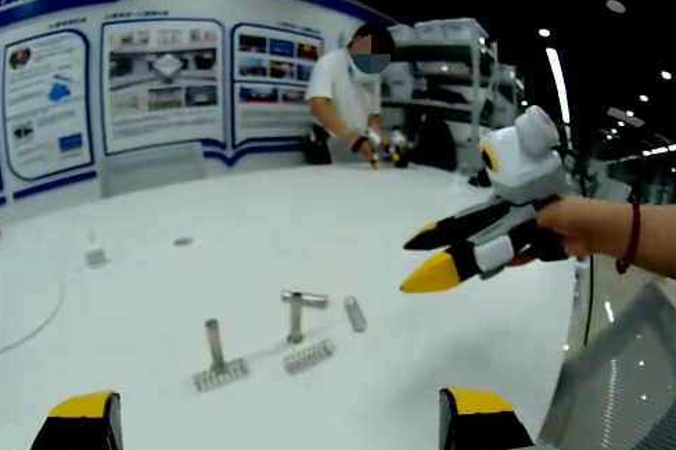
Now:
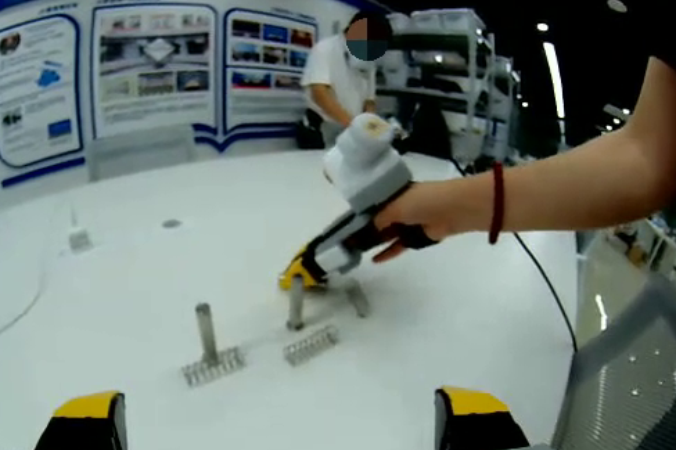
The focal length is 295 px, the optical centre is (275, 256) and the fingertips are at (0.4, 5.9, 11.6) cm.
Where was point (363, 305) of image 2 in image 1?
[360, 319]
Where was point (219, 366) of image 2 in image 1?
[225, 374]
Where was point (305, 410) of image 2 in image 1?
[302, 414]
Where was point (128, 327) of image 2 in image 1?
[142, 339]
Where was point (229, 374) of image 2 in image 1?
[234, 381]
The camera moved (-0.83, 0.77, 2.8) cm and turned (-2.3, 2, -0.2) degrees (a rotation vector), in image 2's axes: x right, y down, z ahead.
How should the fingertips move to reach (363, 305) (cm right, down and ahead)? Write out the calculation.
Match in image 1: (360, 319)
Lens distortion: small
Corrected for the turn = (360, 319) rotated by (2.3, -2, 0.2) degrees = (348, 306)
Shift in x = 348 - 363 = -15 px
Pixels from centre = 348 - 275 = 73 px
Depth = (focal length * move right - pixels from centre * move ahead) / shift = (295 * (-0.83) - 73 * 2.8) / (-15) = (-244.85 - 204.4) / (-15) = -449.25 / (-15) = 29.9 cm
Right of the camera: about 9.3 cm
Down from the camera: about 5.2 cm
From the fingertips = (right, down, depth) - fingertips = (9.3, 5.2, 29.9) - (0.4, 5.9, 11.6) = (8.9, -0.7, 18.3) cm
Is that point where the fingertips would close? no
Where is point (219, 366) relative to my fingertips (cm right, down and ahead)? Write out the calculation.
Match in image 1: (225, 374)
Lens distortion: small
Corrected for the turn = (225, 374) rotated by (2.3, -2, 0.2) degrees = (215, 361)
Shift in y = 361 - 366 = -5 px, too small to triangulate
Depth by eye: about 23.2 cm
Right of the camera: about -4.7 cm
Down from the camera: about 9.3 cm
From the fingertips = (right, down, depth) - fingertips = (-4.7, 9.3, 23.2) - (0.4, 5.9, 11.6) = (-5.1, 3.4, 11.6) cm
Is that point where the fingertips would close? no
